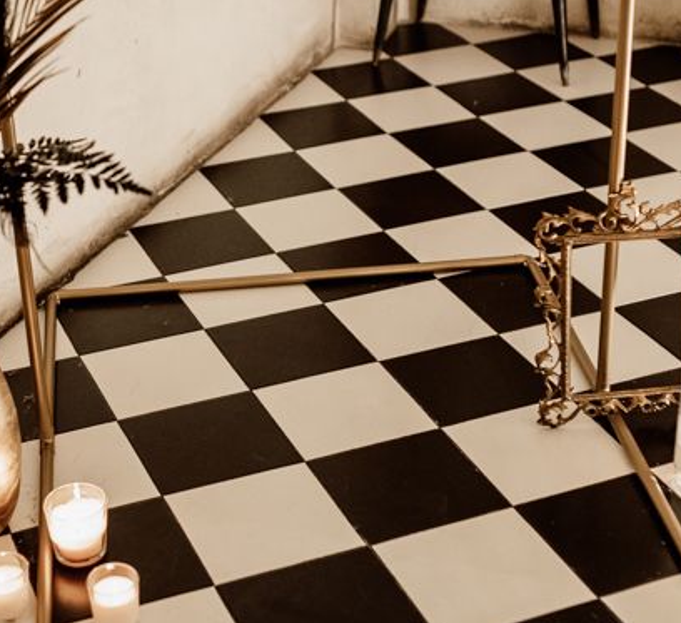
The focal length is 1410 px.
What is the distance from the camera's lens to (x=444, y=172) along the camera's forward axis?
146 inches

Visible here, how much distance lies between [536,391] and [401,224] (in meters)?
0.77

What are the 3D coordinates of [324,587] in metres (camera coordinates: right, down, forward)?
(-0.03, 0.45, 2.32)

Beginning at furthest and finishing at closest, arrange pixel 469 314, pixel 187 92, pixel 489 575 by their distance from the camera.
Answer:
pixel 187 92, pixel 469 314, pixel 489 575

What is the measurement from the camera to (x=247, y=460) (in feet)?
8.60

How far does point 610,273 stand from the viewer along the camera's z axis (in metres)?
2.64

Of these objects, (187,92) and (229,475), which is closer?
(229,475)

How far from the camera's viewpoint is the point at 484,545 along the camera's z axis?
95.1 inches

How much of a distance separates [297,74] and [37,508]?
213 centimetres

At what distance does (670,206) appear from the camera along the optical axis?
256cm

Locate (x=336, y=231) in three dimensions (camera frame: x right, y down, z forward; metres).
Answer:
(-0.01, -0.19, 3.43)

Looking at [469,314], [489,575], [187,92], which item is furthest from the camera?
[187,92]

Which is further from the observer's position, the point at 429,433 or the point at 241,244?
the point at 241,244

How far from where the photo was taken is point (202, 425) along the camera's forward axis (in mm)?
2723

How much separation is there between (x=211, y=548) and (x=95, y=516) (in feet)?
0.68

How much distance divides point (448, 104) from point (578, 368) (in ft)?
4.60

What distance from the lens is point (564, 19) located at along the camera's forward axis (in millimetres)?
4168

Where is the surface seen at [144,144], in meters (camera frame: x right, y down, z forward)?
(-0.49, -0.42, 3.49)

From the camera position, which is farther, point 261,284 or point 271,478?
point 261,284

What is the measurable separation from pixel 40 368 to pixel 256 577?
23.2 inches

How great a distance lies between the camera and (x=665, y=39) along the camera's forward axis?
4559mm

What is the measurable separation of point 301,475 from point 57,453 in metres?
0.47

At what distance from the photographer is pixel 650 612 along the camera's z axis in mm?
2278
